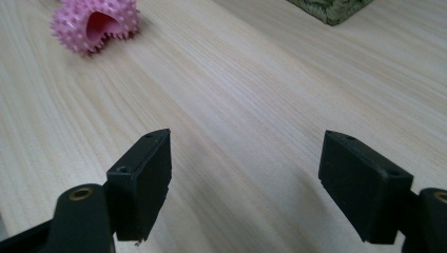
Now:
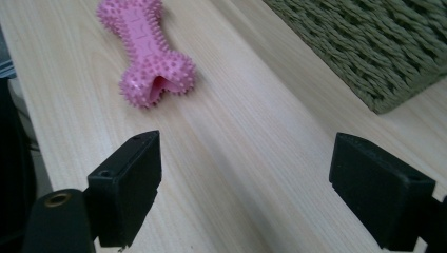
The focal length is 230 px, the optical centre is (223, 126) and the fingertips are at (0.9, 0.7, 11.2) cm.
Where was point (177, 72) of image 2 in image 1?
[113, 3]
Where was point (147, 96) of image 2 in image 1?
[83, 32]
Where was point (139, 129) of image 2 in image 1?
[82, 77]
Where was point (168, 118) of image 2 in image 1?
[114, 62]
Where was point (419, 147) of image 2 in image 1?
[379, 47]
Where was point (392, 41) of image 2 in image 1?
out of view
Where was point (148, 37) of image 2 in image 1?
out of view
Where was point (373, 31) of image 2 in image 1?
out of view
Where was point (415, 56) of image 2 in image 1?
out of view
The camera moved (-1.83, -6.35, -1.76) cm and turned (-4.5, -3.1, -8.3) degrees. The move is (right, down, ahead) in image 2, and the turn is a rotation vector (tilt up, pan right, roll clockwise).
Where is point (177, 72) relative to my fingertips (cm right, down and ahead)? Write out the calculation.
Match in image 1: (113, 3)
Lens distortion: small
With the camera's turn undone = (113, 3) rotated by (4.5, 3.1, 8.3) degrees = (143, -33)
Parallax in y = -33 − 72 = -105 px
Pixels from centre = -33 − 126 = -159 px
Depth = (focal length × move down − pixels from centre × move ahead) ÷ parallax = (230 × (-6.35) − (-159) × (-1.76)) ÷ (-105) = (-1460.5 − 279.84) ÷ (-105) = -1740.34 ÷ (-105) = 16.6 cm
Right of the camera = (x − centre x) × depth ÷ focal length = (177 − 223) × 16.6 ÷ 230 = -3.3 cm
Down from the camera = (y − centre y) × depth ÷ focal length = (72 − 126) × 16.6 ÷ 230 = -3.9 cm
From the fingertips = (right, down, depth) − fingertips = (-3.3, -3.9, 16.6) − (0.9, 0.7, 11.2) = (-4.2, -4.6, 5.4) cm
Would the fingertips close on that exact spot? no
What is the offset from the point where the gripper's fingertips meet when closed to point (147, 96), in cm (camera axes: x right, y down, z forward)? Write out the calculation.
Match in image 1: (83, 32)
Lens distortion: small
With the camera's turn undone = (83, 32) rotated by (4.5, 3.1, 8.3) degrees = (111, -5)
Parallax in y = -5 − 96 = -101 px
Pixels from centre = -5 − 126 = -131 px
Depth = (focal length × move down − pixels from centre × move ahead) ÷ parallax = (230 × (-6.35) − (-131) × (-1.76)) ÷ (-101) = (-1460.5 − 230.56) ÷ (-101) = -1691.06 ÷ (-101) = 16.7 cm
Right of the camera = (x − centre x) × depth ÷ focal length = (147 − 223) × 16.7 ÷ 230 = -5.5 cm
Down from the camera = (y − centre y) × depth ÷ focal length = (96 − 126) × 16.7 ÷ 230 = -2.2 cm
From the fingertips = (right, down, depth) − fingertips = (-5.5, -2.2, 16.7) − (0.9, 0.7, 11.2) = (-6.4, -2.9, 5.5) cm
Would the fingertips close on that exact spot? no
